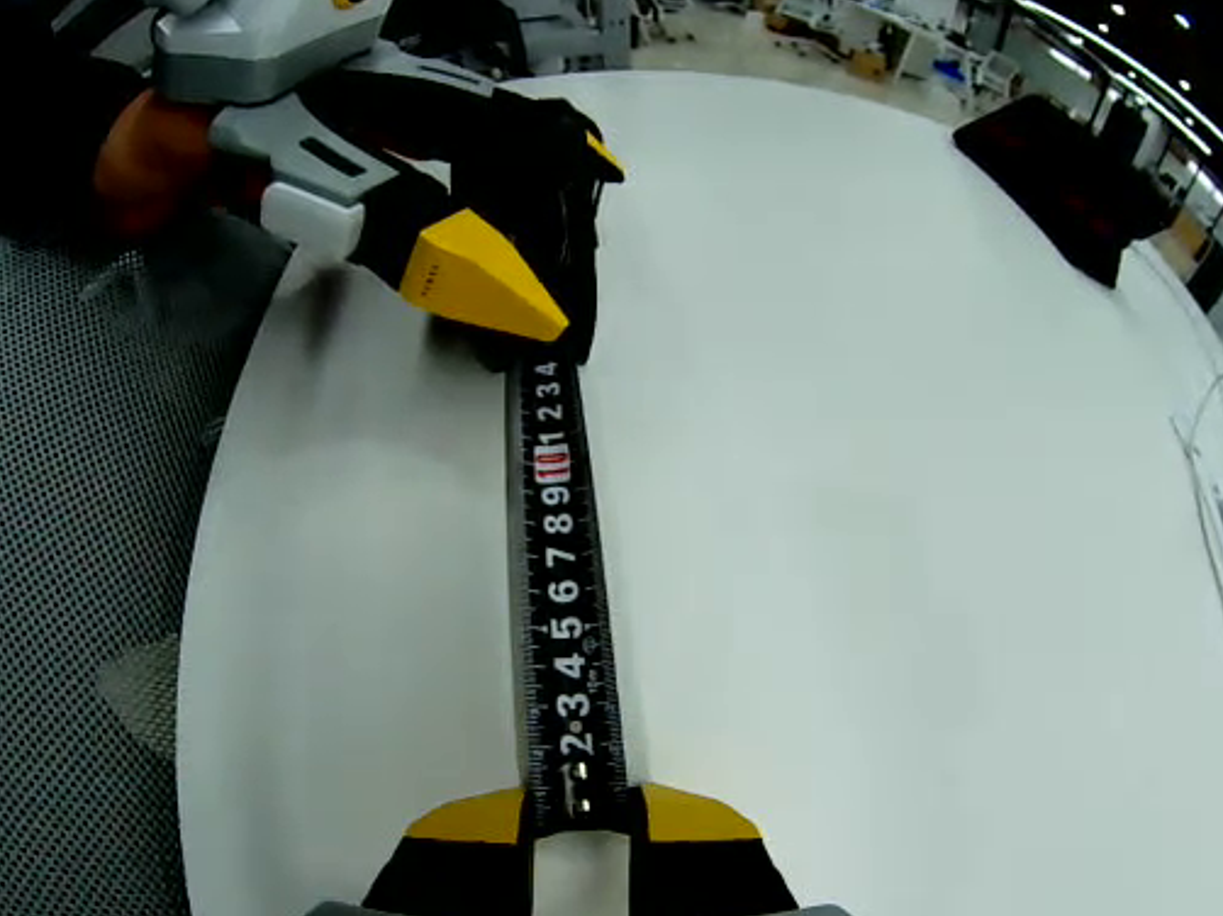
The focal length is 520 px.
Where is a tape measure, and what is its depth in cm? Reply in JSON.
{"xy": [573, 751], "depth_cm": 10.7}
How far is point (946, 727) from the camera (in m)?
0.12
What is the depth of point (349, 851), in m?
0.12
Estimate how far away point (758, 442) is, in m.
0.17
